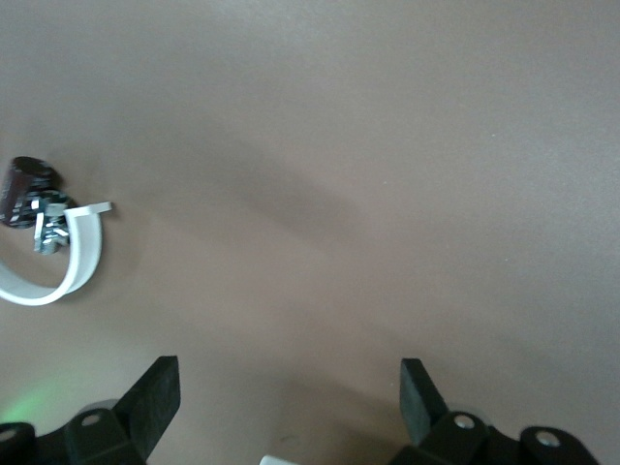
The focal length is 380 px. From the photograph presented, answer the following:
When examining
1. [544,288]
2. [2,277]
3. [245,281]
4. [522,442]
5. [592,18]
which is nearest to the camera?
[522,442]

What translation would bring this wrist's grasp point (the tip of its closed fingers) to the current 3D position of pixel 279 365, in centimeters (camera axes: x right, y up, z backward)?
(-1.9, -5.2, -16.7)

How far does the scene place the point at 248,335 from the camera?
0.330 meters

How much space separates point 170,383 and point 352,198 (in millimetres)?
174

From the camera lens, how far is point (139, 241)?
0.330 meters

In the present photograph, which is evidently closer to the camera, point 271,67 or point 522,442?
point 522,442

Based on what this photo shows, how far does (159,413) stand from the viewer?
13.4 centimetres

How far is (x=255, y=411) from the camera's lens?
0.354 metres

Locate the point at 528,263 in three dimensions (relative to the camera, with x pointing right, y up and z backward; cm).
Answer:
(14.7, -1.8, -25.4)

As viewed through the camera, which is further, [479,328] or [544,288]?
[479,328]

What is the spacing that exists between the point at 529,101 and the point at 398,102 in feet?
0.256

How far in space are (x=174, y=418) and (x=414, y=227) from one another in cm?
31.3

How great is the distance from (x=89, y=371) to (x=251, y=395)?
18.6 centimetres

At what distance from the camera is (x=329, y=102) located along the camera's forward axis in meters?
0.256

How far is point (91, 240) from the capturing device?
32.8 centimetres

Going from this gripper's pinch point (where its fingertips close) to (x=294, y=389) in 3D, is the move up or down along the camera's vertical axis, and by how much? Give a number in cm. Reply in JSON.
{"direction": "down", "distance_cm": 7.5}

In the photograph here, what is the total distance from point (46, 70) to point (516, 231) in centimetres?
38.2

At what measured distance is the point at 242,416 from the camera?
360 mm

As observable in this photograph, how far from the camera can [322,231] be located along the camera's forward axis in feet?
0.934

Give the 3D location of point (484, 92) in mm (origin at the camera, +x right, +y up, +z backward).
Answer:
(106, 89, -231)

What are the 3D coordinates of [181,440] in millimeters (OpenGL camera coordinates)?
(-138, -214, -392)

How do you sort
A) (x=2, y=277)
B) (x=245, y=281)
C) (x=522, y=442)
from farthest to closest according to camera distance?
(x=2, y=277), (x=245, y=281), (x=522, y=442)

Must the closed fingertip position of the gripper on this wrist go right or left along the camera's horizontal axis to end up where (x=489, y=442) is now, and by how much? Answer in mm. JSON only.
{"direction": "right", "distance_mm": 58}

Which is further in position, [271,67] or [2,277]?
[2,277]

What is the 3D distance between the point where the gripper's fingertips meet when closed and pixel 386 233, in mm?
141

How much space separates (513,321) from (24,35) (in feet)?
1.440

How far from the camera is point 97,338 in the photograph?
379mm
